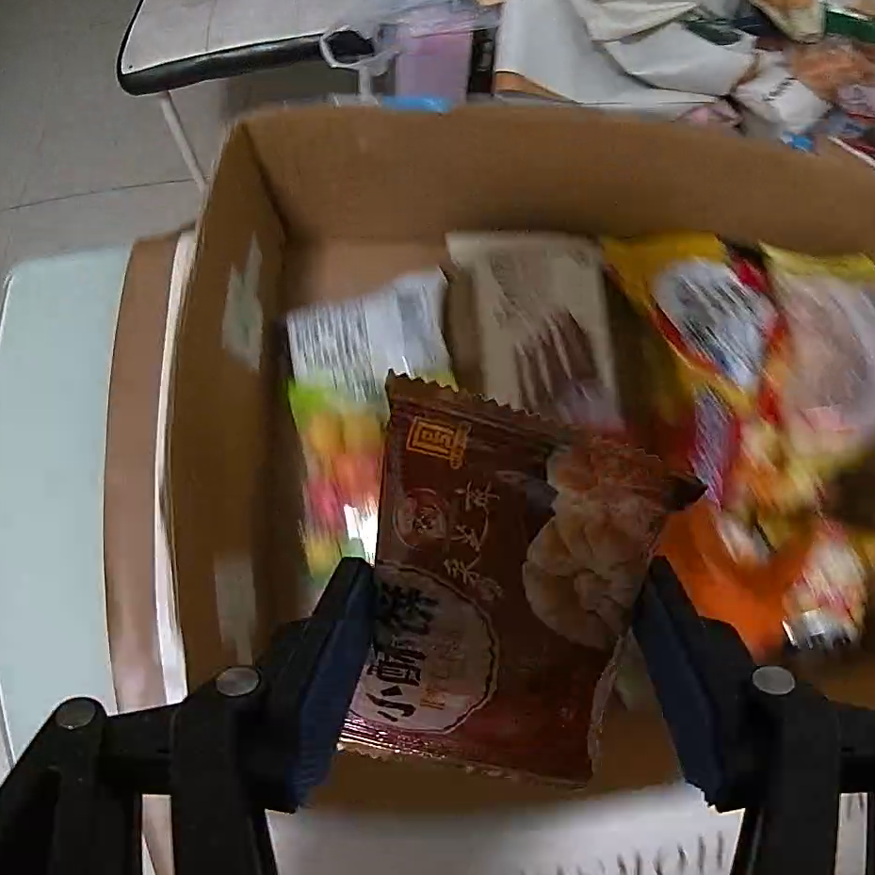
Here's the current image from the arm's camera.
range the brown snack packet at <520, 526> to the cardboard box at <326, 202> (inches) ... 8
the cardboard box at <326, 202> depth (from camera) (inches) ... 9
the brown snack packet at <520, 526> width estimate (inches) ... 2
